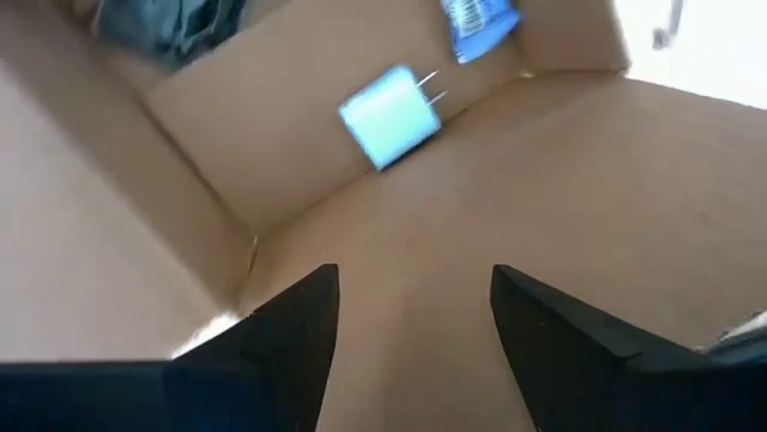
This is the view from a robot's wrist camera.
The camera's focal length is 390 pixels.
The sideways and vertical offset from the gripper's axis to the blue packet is 2 inches right and 3 inches up.
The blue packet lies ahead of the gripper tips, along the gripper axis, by 6 inches.
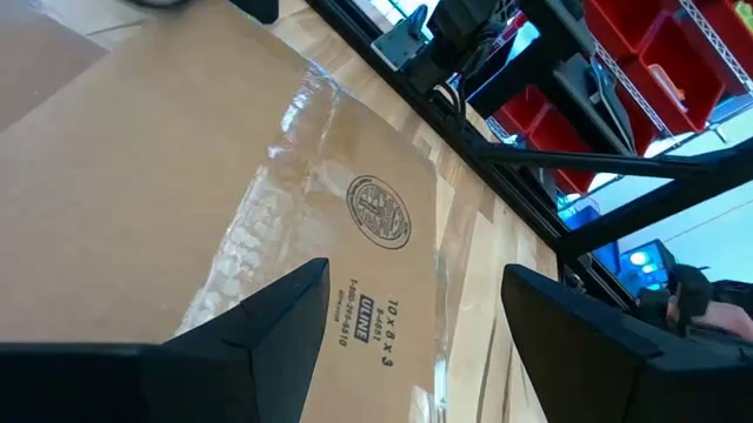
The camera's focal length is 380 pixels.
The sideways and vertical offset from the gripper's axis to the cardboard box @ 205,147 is 4 inches left and 1 inch up.
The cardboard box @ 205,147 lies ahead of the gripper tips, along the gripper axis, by 3 inches.
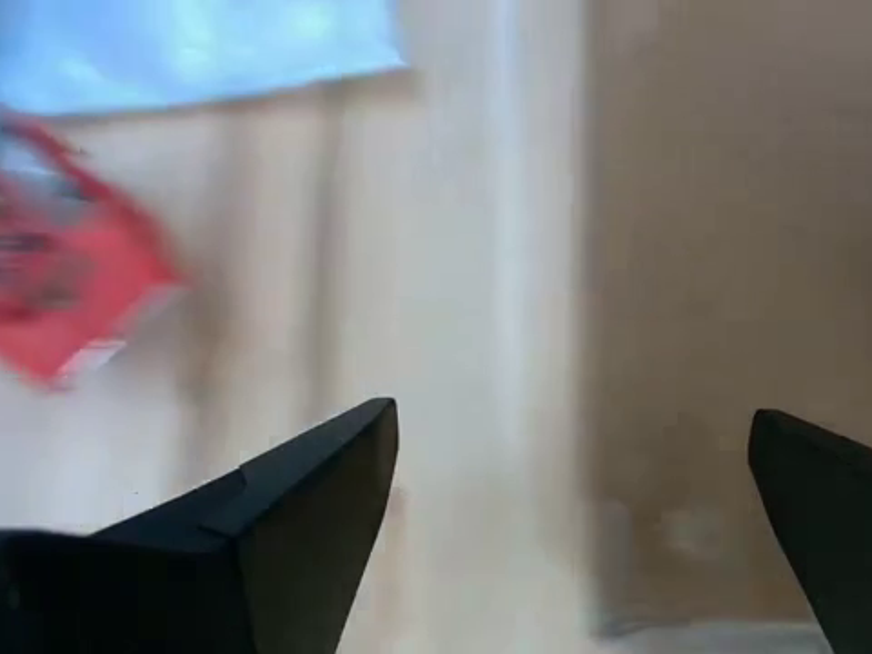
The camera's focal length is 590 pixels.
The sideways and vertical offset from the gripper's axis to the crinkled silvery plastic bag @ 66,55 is 9 inches left and 3 inches up.
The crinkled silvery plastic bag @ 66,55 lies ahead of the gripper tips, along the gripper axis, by 8 inches.
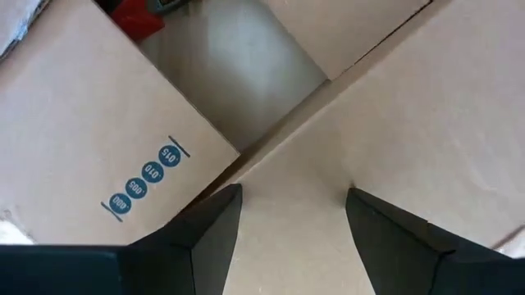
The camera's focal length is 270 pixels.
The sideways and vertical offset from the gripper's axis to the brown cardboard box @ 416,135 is 2 inches right and 1 inch up.
